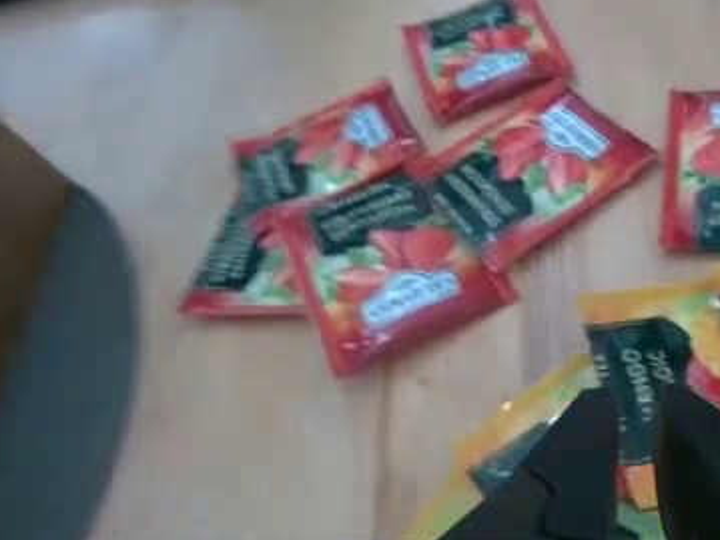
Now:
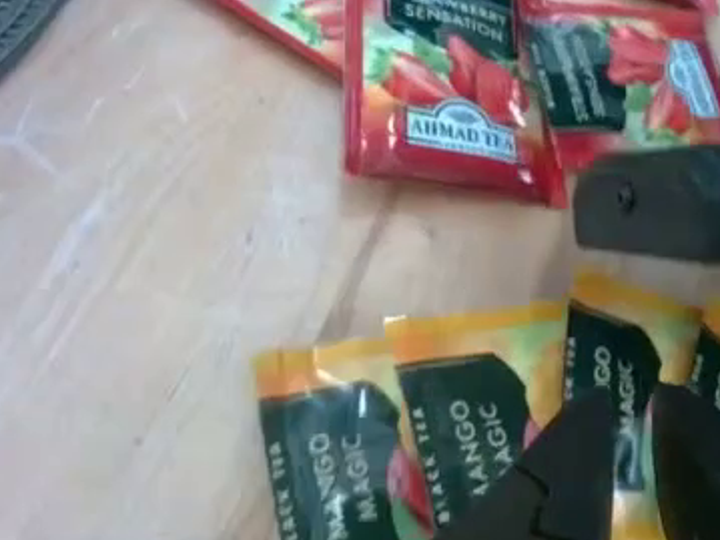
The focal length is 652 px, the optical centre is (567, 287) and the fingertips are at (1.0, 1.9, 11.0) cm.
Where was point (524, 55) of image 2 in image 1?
[435, 207]
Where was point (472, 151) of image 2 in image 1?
[423, 304]
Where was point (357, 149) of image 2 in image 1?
[339, 358]
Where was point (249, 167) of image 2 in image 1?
[281, 413]
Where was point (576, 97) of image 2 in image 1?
[485, 211]
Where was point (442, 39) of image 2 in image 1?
[367, 239]
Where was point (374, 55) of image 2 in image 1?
[324, 283]
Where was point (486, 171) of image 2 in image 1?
[441, 312]
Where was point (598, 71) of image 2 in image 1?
[493, 180]
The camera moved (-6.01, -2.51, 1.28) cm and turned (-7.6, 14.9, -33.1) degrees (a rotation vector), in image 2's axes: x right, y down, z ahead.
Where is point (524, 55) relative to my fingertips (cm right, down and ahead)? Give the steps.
Same point in image 1: (435, 207)
Lens distortion: small
With the camera's turn undone = (435, 207) rotated by (7.6, -14.9, 33.1) degrees = (348, -7)
Parallax in x = 348 - 524 = -176 px
Pixels from centre = 348 - 567 = -219 px
Depth = (focal length * move right - pixels from centre * move ahead) / parallax = (652 * (-6.01) - (-219) * 1.28) / (-176) = (-3918.52 - (-280.32)) / (-176) = -3638.2 / (-176) = 20.7 cm
Right of the camera = (x - centre x) * depth / focal length = (524 - 567) * 20.7 / 652 = -1.4 cm
Down from the camera = (y - centre y) * depth / focal length = (55 - 287) * 20.7 / 652 = -7.4 cm
Offset = (right, down, depth) - fingertips = (-1.4, -7.4, 20.7) - (1.0, 1.9, 11.0) = (-2.4, -9.3, 9.7) cm
Between the fingers? no
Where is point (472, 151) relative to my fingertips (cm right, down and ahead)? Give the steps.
Same point in image 1: (423, 304)
Lens distortion: small
With the camera's turn undone = (423, 304) rotated by (7.6, -14.9, 33.1) degrees = (278, 77)
Parallax in x = 278 - 472 = -194 px
Pixels from centre = 278 - 567 = -289 px
Depth = (focal length * move right - pixels from centre * move ahead) / parallax = (652 * (-6.01) - (-289) * 1.28) / (-194) = (-3918.52 - (-369.92)) / (-194) = -3548.6 / (-194) = 18.3 cm
Right of the camera = (x - centre x) * depth / focal length = (472 - 567) * 18.3 / 652 = -2.7 cm
Down from the camera = (y - centre y) * depth / focal length = (151 - 287) * 18.3 / 652 = -3.8 cm
Offset = (right, down, depth) - fingertips = (-2.7, -3.8, 18.3) - (1.0, 1.9, 11.0) = (-3.7, -5.7, 7.3) cm
Between the fingers? no
